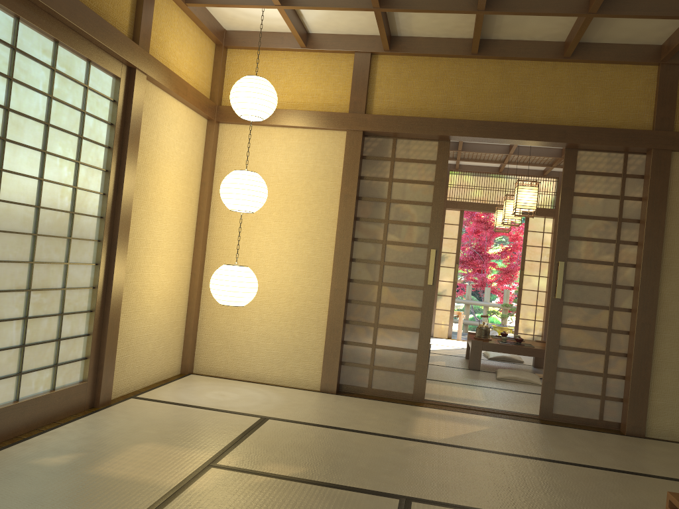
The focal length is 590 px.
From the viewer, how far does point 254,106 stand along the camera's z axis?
14.2 feet

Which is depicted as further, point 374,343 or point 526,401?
point 526,401

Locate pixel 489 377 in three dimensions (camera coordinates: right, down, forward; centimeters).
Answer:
(167, 136, 652)

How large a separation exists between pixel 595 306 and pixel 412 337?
59.1 inches

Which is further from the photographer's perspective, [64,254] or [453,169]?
[453,169]

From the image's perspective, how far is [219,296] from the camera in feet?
14.2

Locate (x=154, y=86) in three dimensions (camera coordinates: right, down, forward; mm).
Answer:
(-1321, -1202, 4206)

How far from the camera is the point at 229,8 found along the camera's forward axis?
4712 millimetres

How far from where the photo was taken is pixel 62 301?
3445 millimetres

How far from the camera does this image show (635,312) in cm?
458

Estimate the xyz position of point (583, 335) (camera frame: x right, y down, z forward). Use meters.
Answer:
(1.99, 0.66, 4.78)

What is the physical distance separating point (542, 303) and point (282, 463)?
25.6 ft

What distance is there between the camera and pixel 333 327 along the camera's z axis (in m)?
4.95

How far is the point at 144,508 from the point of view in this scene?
242 centimetres

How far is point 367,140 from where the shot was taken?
5136mm

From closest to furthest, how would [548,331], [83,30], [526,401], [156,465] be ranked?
[156,465] < [83,30] < [548,331] < [526,401]

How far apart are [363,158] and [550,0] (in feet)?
6.26

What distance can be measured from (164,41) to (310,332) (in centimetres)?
256

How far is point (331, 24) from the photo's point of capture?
483cm

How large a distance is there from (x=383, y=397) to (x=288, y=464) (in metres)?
2.02

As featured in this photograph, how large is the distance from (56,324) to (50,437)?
64 cm

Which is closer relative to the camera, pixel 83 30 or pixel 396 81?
pixel 83 30

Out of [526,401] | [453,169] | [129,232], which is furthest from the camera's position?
[453,169]
